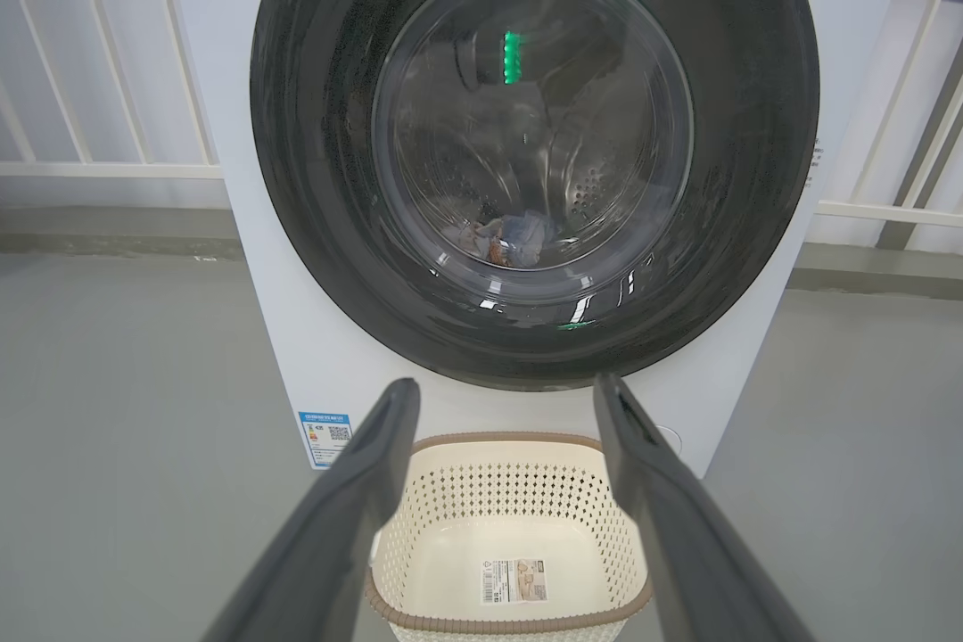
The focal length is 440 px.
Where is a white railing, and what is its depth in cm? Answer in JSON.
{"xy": [90, 168], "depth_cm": 111.2}
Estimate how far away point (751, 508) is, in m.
0.62
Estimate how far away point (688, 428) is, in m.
0.58
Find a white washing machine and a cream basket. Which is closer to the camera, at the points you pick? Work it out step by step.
White washing machine: pixel (526, 170), depth: about 43.1 cm
Cream basket: pixel (506, 496), depth: about 58.6 cm
Compare the depths: 43.1 < 58.6
Closer to the camera: white washing machine
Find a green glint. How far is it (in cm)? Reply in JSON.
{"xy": [510, 47], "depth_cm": 37.3}
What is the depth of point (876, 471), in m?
0.69
